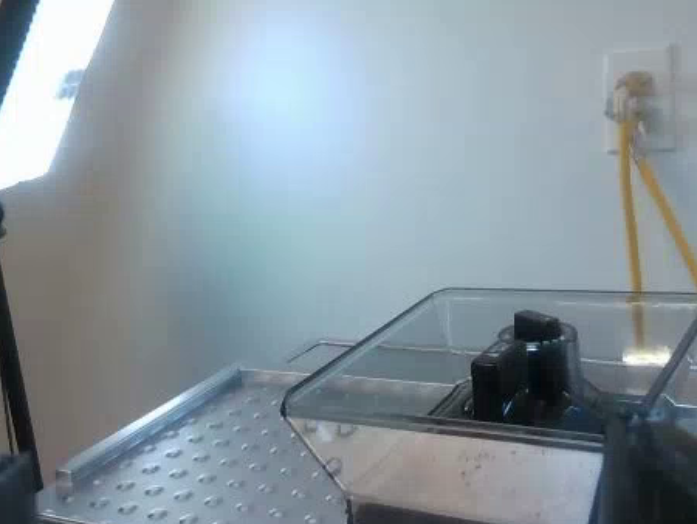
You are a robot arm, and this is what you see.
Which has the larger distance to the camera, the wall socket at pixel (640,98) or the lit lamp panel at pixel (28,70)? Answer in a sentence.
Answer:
For the wall socket at pixel (640,98) versus the lit lamp panel at pixel (28,70), the deeper object is the wall socket.
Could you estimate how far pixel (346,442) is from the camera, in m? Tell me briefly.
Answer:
The camera is separated from pixel (346,442) by 0.331 m.
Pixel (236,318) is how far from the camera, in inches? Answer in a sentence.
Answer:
Relative to the camera, pixel (236,318) sits at a depth of 55.7 in.
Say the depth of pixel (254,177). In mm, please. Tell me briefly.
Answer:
The z-distance from the camera to pixel (254,177) is 1351 mm.
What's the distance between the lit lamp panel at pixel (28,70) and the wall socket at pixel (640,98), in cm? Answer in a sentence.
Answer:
The lit lamp panel at pixel (28,70) and the wall socket at pixel (640,98) sit about 66.8 cm from each other.
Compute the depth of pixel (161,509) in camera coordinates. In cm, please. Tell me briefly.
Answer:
The depth of pixel (161,509) is 38.2 cm.
